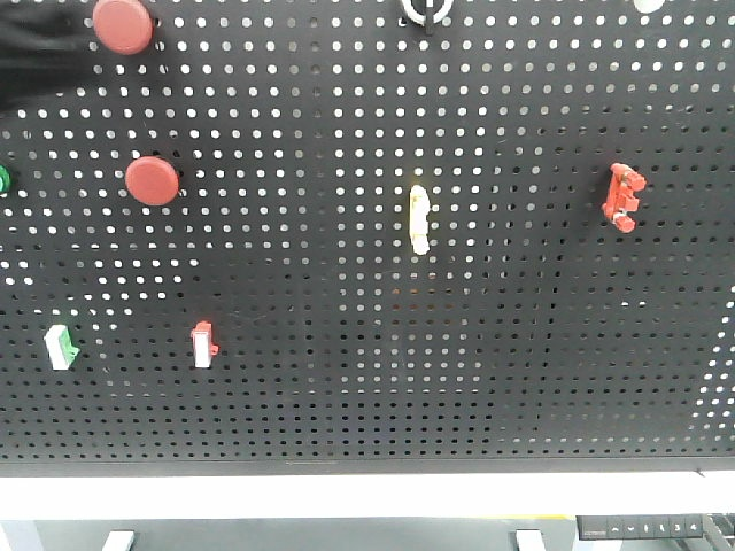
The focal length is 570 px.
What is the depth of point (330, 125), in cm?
43.6
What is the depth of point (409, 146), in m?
0.446
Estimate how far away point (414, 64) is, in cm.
41.7
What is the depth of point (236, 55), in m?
0.413
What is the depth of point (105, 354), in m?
0.526
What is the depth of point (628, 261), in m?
0.496
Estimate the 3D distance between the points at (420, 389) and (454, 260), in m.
0.138
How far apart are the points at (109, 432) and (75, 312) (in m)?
0.141
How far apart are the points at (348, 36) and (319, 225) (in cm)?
14.9
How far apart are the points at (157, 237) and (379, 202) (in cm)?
18.9
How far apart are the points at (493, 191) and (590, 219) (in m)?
0.091
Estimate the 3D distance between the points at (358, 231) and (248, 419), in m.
0.229
